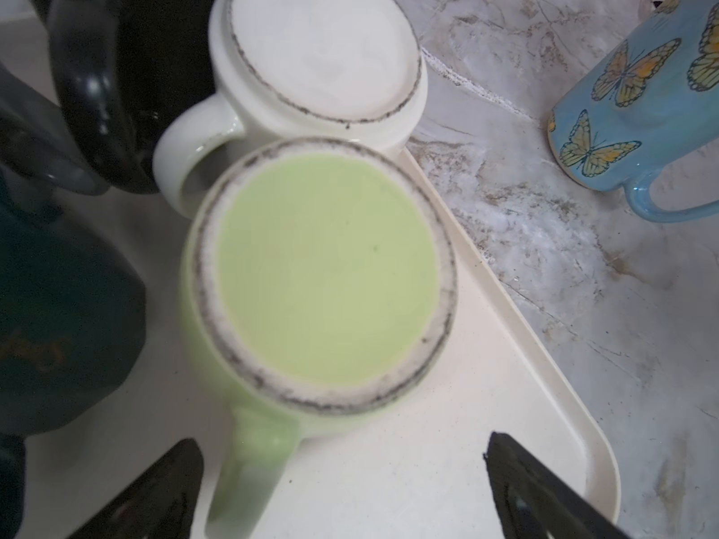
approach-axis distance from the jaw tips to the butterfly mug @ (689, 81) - 0.134 metres
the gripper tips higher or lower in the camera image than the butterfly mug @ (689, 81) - lower
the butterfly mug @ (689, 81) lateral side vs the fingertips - right
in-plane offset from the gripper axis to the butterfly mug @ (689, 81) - right: 0.189 metres, up: 0.105 metres
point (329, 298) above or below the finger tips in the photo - above
